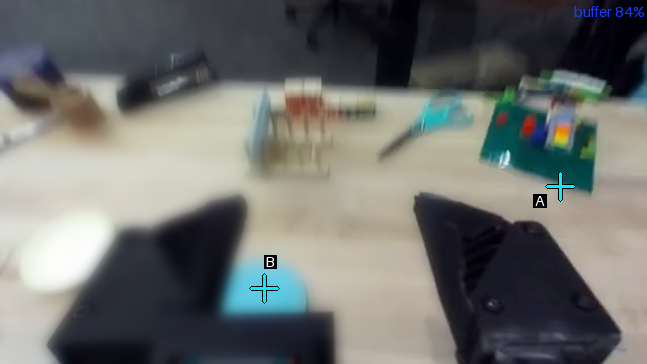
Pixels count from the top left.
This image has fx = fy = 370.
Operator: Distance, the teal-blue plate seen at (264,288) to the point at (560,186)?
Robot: 0.441 metres
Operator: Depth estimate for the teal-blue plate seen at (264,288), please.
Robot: 0.446 metres
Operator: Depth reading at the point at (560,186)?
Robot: 0.538 metres
